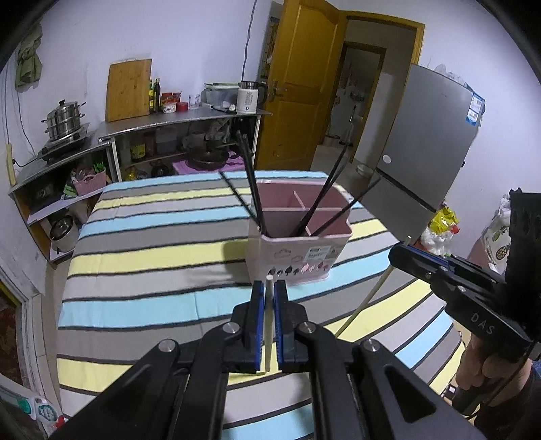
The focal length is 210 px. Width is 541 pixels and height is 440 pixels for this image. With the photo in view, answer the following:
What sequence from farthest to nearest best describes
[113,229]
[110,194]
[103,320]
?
[110,194] → [113,229] → [103,320]

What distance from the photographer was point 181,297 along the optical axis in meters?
0.288

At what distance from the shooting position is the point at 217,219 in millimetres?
429

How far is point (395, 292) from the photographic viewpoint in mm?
355

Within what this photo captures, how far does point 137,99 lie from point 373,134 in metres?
2.932

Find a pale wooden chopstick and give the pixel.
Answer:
(269,325)

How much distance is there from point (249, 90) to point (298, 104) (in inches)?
24.52

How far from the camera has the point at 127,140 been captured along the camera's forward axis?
1089mm

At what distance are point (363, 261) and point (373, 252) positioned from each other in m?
0.045

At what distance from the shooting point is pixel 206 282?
31.8 cm

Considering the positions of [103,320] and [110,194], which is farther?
[110,194]

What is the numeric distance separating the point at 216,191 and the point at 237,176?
115 mm

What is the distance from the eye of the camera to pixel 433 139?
788 millimetres

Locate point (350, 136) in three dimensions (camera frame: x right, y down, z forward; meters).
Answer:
(1.529, -1.776, 3.352)

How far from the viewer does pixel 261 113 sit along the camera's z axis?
1.306 meters

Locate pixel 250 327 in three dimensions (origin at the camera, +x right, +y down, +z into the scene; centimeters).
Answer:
(-0.7, 4.0, 8.0)

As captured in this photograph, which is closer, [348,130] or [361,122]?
[361,122]

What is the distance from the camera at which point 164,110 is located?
1144mm
